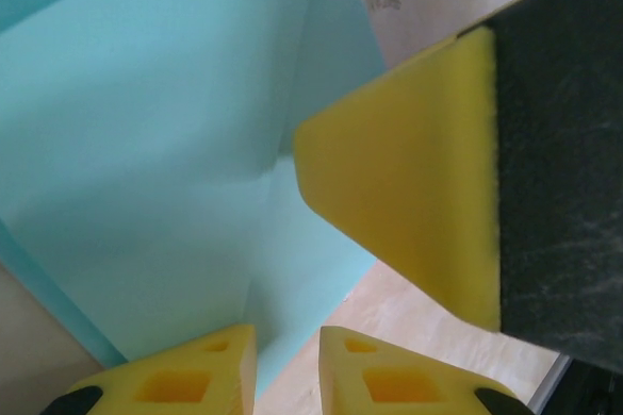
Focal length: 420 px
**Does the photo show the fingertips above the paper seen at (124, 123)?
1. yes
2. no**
2

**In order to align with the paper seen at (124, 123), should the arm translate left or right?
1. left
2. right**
1

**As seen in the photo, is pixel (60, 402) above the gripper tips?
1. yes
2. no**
2

